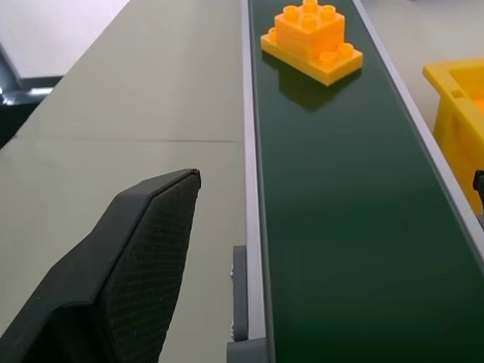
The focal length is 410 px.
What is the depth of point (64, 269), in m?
0.061
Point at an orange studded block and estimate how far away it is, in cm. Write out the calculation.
Pixel: (306, 37)
Opposite edges: (277, 16), (361, 63)
Apparent span = sqrt((361 - 277)^2 + (63 - 16)^2) = 96 px
Real span ≈ 5.6 cm
Depth = focal length * real span / apparent span = 410 * 5.6 / 96 = 23.9 cm
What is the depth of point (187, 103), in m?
0.355
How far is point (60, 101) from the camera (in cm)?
37.2
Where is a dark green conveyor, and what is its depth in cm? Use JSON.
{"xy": [385, 305], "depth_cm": 13.3}
